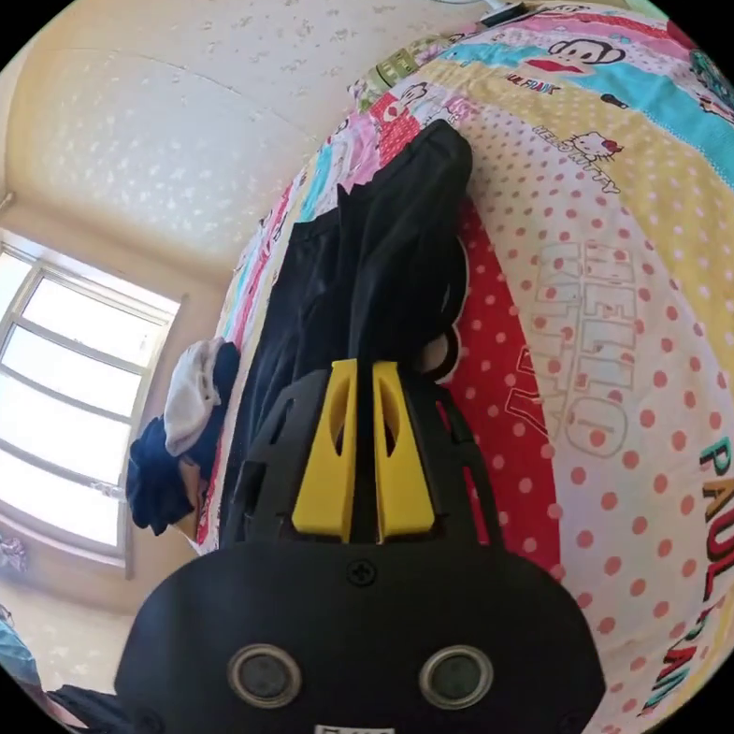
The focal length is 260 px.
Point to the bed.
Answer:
(659,306)

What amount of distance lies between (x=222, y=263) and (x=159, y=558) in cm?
215.3

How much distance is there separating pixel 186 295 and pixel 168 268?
0.937 feet

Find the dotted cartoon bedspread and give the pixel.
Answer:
(641, 361)

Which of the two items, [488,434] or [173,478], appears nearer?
[488,434]

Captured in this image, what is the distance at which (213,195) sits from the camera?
4.163 feet

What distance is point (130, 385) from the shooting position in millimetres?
1402

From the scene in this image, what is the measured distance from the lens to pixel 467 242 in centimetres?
22.4

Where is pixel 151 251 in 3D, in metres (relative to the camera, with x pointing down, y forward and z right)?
(-0.920, 1.525, -1.687)

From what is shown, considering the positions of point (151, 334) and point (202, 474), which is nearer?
point (202, 474)

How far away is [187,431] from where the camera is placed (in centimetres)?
62.1

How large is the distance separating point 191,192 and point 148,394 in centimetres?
134.8

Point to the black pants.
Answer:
(381,259)

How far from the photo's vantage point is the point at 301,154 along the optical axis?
1.117m

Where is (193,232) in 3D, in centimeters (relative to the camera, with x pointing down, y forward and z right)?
(-95.9, 147.3, -122.8)

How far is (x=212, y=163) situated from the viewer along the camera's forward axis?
1079mm

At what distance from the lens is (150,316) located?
1619 millimetres

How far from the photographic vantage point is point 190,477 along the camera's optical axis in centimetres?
62.1

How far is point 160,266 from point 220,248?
1.816ft

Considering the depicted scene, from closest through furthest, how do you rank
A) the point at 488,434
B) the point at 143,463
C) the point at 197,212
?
the point at 488,434 → the point at 143,463 → the point at 197,212
